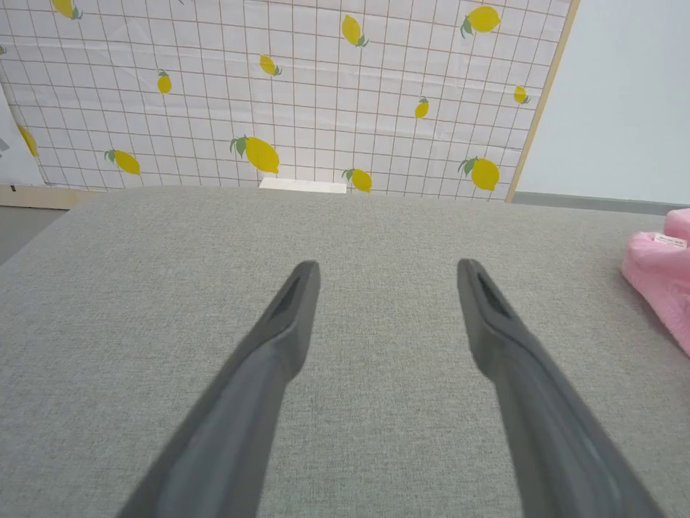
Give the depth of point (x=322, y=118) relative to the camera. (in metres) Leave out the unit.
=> 0.795
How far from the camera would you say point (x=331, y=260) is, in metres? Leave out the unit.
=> 0.302
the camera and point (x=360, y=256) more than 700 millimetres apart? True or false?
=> False
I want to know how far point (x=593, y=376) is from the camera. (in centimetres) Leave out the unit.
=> 21.8
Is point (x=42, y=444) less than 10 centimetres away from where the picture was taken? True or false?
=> False
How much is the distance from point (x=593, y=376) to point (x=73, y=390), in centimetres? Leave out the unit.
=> 31.5
